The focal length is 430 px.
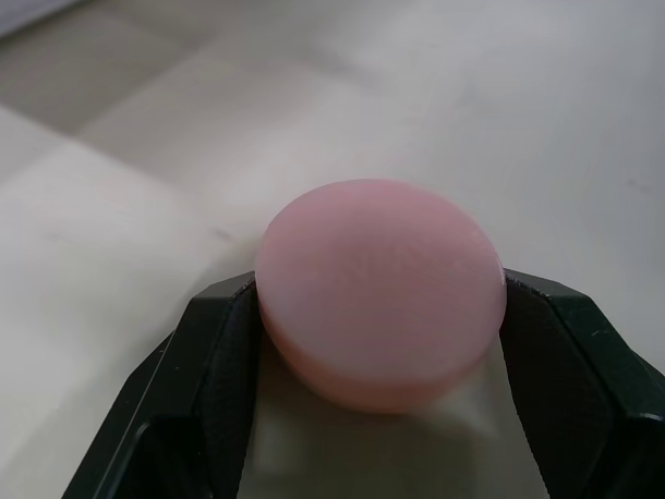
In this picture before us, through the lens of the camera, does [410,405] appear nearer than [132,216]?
Yes

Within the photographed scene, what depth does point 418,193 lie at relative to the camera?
10.2cm

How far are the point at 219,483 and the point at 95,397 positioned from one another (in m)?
0.033

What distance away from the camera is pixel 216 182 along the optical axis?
0.123 meters

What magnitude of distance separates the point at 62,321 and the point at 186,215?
0.038 m

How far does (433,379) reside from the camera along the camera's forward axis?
0.259ft

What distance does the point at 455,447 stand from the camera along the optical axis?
0.084 m

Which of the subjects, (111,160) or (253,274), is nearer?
(253,274)

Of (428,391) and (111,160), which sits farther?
(111,160)

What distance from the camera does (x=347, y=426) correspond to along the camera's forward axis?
0.276 ft

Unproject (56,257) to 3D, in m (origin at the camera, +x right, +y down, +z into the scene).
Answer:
(-0.067, 0.002, 0.104)

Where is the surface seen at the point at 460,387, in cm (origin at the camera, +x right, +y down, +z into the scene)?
(2.7, 2.9, 9.0)

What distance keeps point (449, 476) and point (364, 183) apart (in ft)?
0.216

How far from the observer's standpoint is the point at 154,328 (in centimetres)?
9.1

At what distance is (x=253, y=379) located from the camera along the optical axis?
0.086 meters

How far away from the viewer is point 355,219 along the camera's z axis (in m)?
0.096

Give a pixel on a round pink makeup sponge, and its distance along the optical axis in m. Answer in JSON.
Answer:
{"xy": [379, 290], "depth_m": 0.085}
